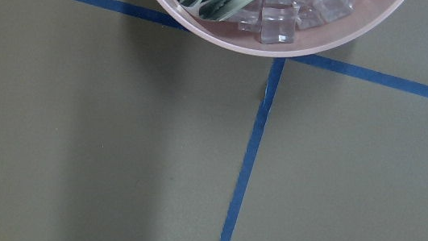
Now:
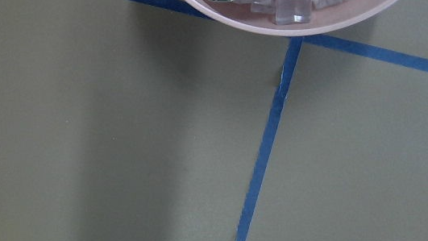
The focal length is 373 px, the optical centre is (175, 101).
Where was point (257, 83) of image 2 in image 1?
[242, 96]
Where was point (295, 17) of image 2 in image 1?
[279, 37]
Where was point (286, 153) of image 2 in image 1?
[269, 164]
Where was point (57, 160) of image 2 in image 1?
[46, 167]
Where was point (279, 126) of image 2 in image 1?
[262, 138]
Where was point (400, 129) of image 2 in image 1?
[375, 143]
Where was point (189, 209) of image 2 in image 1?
[174, 216]
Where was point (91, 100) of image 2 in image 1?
[81, 108]
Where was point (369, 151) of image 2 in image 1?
[346, 164]
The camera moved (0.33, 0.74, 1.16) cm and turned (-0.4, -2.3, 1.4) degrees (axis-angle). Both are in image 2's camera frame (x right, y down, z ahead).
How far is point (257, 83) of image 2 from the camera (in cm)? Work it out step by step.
In image 1: (242, 96)
Lens distortion: small
Without the rotation = (242, 96) rotated by (0.4, 2.3, -1.4) degrees = (257, 92)
Parallax in y = 92 - 83 = 9 px, too small to triangulate
Estimated depth: about 32.3 cm
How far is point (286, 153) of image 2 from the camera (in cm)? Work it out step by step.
In image 1: (269, 164)
Lens distortion: small
Without the rotation = (269, 164) rotated by (0.4, 2.3, -1.4) degrees = (286, 159)
Parallax in y = 159 - 153 = 6 px, too small to triangulate
Estimated depth: about 32.5 cm
